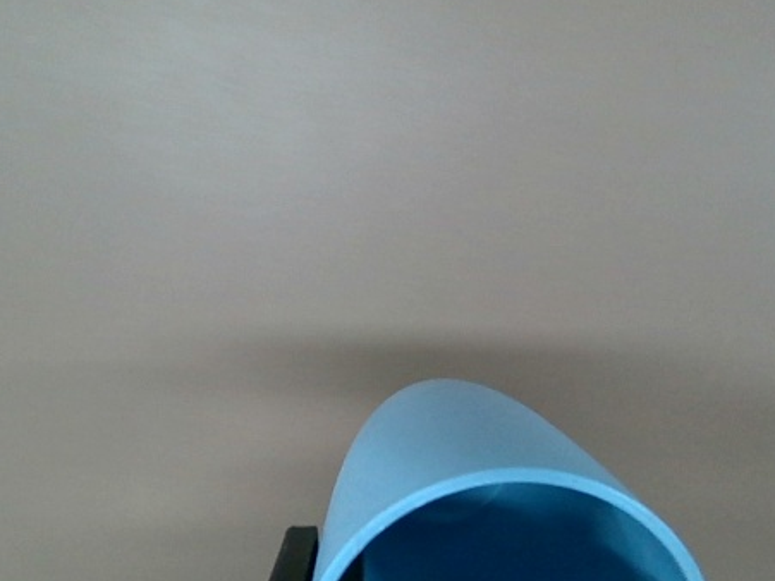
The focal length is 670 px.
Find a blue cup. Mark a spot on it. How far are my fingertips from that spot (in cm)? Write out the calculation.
Where the fingertips would meet: at (320, 567), depth ≈ 16.4 cm
Blue cup: at (473, 513), depth ≈ 23.4 cm
Ahead = object depth - fingertip depth = 23.4 - 16.4 = 7.0 cm
Right of the fingertips ≈ 4.9 cm
Down from the fingertips ≈ 0.7 cm
Distance = √(ahead² + right² + down²) = √(7.0² + 4.9² + 0.7²) = 8.6 cm
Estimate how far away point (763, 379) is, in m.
0.373
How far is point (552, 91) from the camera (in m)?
0.343
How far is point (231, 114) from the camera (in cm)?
34.1
